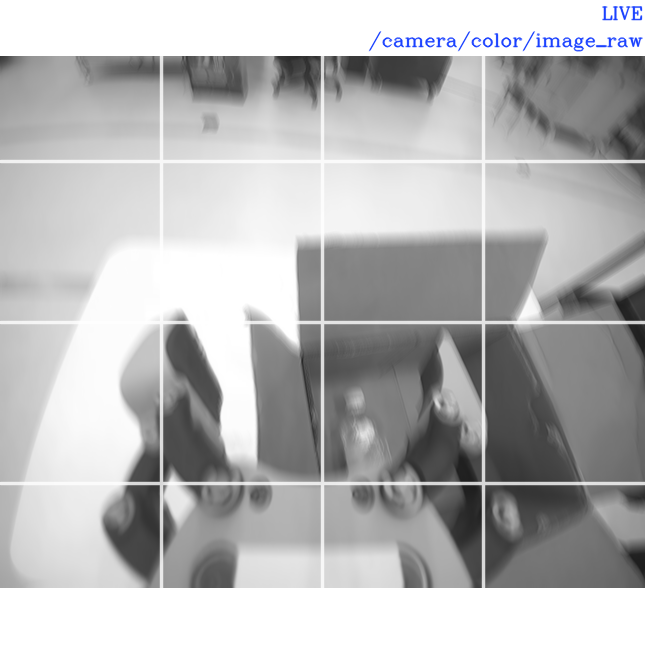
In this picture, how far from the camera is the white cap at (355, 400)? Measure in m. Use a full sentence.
Relative to the camera, the white cap at (355, 400) sits at a depth of 0.37 m.
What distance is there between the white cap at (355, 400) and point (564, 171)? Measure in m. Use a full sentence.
From the white cap at (355, 400) to point (564, 171) it is 3.90 m.
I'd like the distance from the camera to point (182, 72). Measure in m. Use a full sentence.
The camera's distance to point (182, 72) comes out to 2.12 m.
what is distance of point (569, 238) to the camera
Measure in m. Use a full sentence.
Measured from the camera, point (569, 238) is 1.84 m away.
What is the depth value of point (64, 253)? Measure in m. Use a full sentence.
The distance between the lens and point (64, 253) is 1.14 m.
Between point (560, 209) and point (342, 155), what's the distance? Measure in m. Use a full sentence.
In the real scene, point (560, 209) and point (342, 155) are separated by 2.06 m, point to point.
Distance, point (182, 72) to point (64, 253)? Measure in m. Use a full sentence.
The segment joining point (182, 72) and point (64, 253) has a length of 2.30 m.
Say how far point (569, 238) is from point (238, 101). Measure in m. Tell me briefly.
Straight-line distance, point (569, 238) to point (238, 101): 3.05 m.
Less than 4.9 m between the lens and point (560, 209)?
yes
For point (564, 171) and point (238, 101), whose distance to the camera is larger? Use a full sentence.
Ranking point (564, 171) and point (238, 101) by depth, the farther comes out as point (564, 171).
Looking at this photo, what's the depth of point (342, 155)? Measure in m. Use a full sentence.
Looking through the camera, point (342, 155) is about 1.82 m away.
